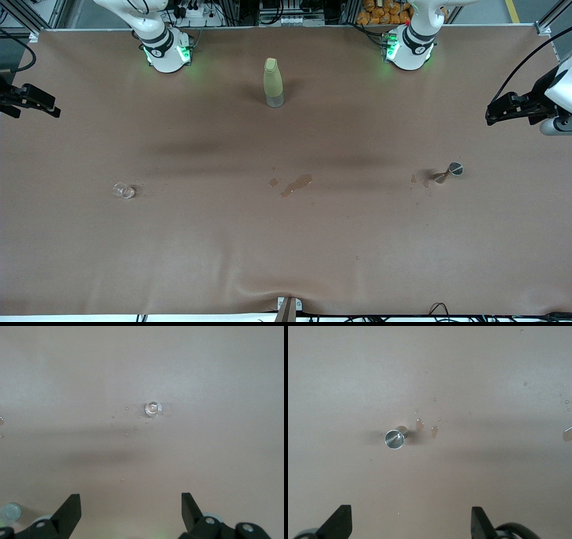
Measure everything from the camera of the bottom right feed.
Do I correct left or right to get aligned with the small shiny metal cup located at (394, 439)?
=> left
how far do I still have to push forward to be even with the small shiny metal cup located at (394, 439)
Use millimeters. Just the number.
=> 356
